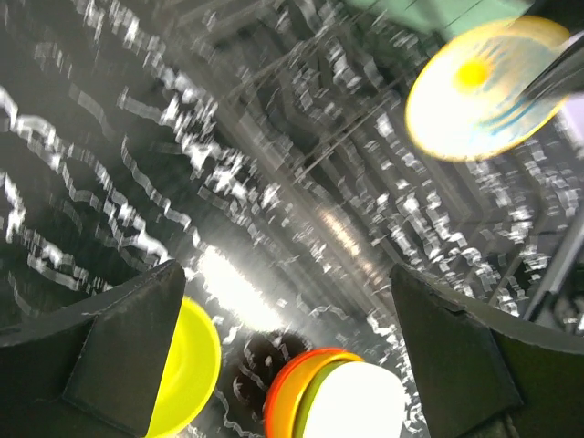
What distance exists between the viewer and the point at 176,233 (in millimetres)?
336

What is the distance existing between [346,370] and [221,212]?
7.39 inches

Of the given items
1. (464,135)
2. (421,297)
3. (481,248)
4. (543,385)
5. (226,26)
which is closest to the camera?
(543,385)

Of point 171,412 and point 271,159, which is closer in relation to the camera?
point 171,412

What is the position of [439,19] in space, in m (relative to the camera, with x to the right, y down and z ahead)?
(0.212, -0.294, 0.511)

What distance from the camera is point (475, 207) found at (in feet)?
1.73

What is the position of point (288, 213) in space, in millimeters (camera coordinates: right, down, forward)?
(-5, -10, 390)

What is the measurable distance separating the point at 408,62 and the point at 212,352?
1.500 ft

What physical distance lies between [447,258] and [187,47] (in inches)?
16.33

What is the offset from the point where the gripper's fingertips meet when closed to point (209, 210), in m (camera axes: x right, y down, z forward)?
(-0.081, -0.031, 0.203)

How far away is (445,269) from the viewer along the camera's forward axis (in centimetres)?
48.5

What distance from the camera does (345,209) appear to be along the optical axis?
424mm

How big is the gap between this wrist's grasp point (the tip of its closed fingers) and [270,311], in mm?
231

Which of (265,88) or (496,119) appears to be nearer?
(496,119)

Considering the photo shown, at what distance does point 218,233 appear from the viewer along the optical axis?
1.159ft

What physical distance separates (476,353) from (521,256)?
1.899ft

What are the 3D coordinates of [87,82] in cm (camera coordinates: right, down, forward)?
(-18.6, -12.6, 31.7)

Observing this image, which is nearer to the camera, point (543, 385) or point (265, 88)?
point (543, 385)

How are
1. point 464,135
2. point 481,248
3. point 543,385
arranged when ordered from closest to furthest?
1. point 543,385
2. point 464,135
3. point 481,248

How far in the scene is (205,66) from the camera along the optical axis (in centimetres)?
36.8

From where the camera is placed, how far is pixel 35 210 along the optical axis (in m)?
0.29

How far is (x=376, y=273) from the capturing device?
43.3cm

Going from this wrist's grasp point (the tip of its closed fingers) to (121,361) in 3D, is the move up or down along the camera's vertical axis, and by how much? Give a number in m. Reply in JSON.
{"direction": "down", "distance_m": 0.017}

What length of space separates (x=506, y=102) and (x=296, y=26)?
0.26 m

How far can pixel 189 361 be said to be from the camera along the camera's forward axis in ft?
1.00

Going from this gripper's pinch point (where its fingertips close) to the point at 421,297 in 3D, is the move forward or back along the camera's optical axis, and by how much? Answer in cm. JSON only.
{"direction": "back", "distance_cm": 3.3}

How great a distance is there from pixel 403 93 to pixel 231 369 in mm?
412
